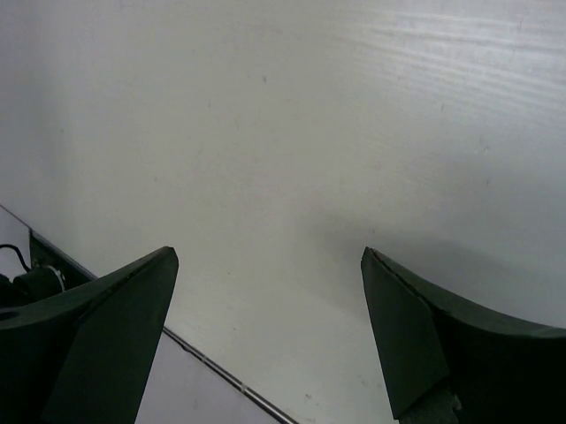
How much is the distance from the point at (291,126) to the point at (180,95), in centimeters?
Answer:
Close to 14 cm.
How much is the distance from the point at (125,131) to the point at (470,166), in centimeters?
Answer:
Close to 38 cm.
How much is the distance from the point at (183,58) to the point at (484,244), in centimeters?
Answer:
Close to 32 cm.
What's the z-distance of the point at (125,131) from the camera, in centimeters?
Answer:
Close to 42 cm.
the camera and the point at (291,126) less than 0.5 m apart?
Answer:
Yes
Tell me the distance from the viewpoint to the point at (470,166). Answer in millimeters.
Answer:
About 241 mm.
